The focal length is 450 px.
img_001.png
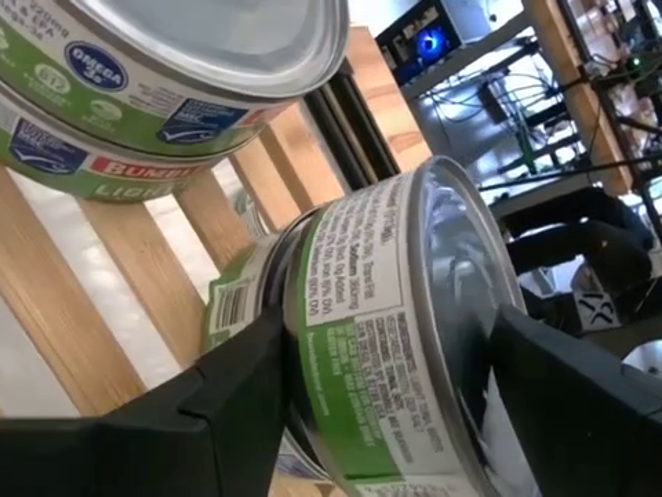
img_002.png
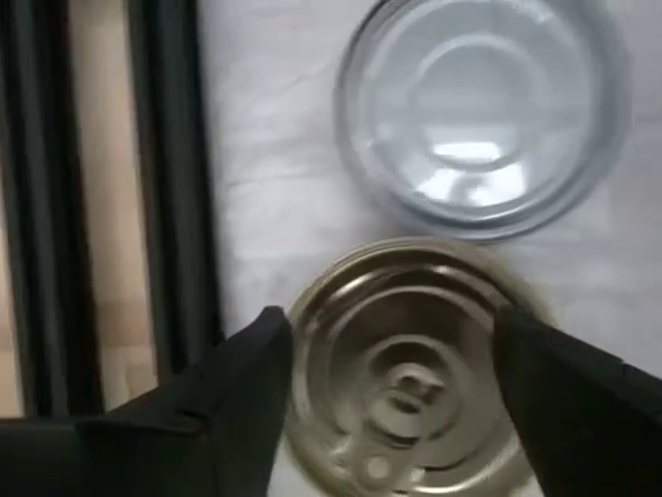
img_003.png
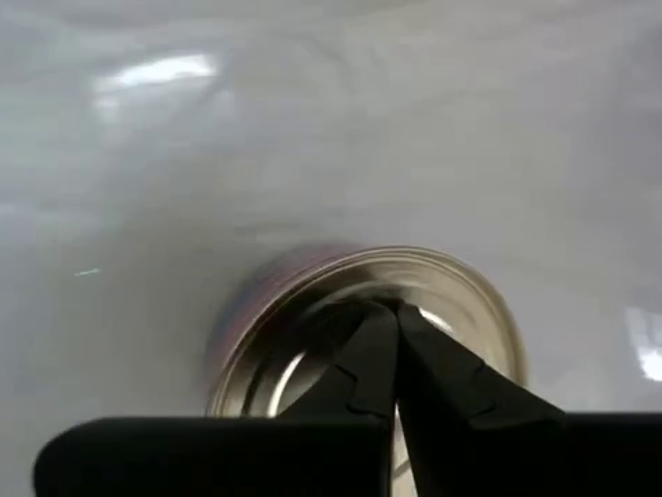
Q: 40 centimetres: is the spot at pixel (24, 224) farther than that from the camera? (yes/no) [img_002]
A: No
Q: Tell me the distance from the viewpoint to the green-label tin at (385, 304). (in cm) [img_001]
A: 8.2 centimetres
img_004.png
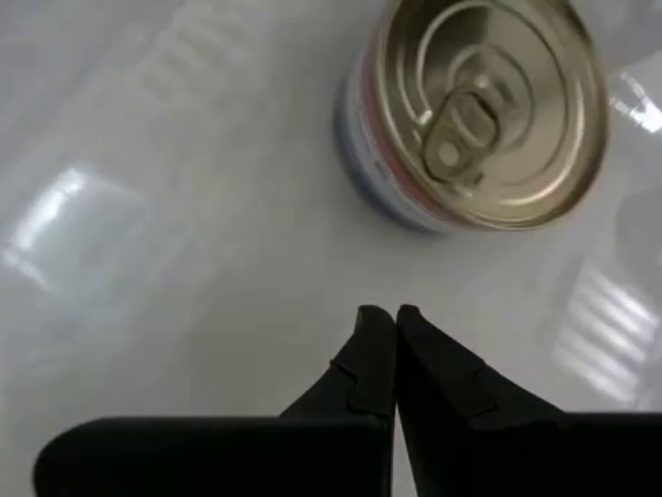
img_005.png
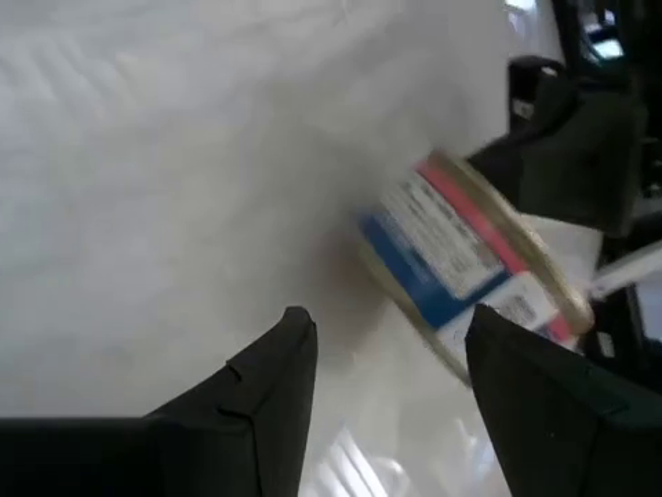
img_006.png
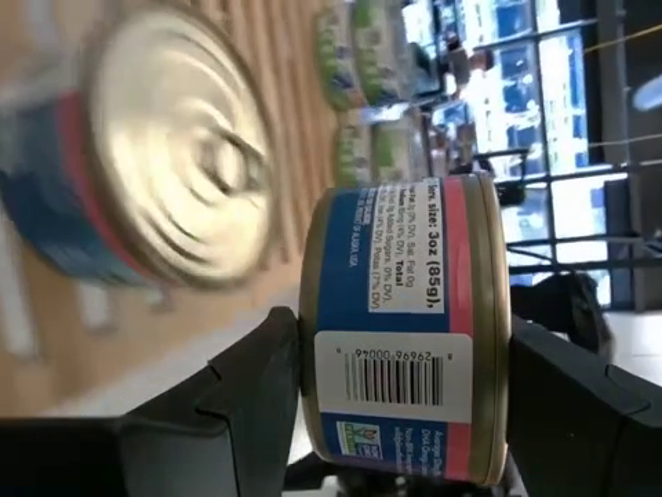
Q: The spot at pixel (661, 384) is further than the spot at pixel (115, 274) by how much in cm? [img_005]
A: 51.5 centimetres
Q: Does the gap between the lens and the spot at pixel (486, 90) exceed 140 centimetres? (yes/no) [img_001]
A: Yes
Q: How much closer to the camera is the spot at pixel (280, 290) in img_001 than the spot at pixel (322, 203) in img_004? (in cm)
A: 4.8 centimetres
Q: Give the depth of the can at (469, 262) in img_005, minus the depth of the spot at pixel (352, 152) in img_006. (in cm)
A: -22.0 centimetres
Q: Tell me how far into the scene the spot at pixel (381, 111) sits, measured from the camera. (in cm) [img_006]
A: 37.5 centimetres
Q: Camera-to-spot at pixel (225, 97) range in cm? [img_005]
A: 14.8 centimetres
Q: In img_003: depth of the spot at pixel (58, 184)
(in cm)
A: 11.1 centimetres
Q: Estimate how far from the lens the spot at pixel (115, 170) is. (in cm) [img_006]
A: 10.9 centimetres
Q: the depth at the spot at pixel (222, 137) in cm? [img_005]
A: 14.6 centimetres
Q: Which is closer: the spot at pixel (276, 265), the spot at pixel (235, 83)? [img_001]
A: The spot at pixel (235, 83)
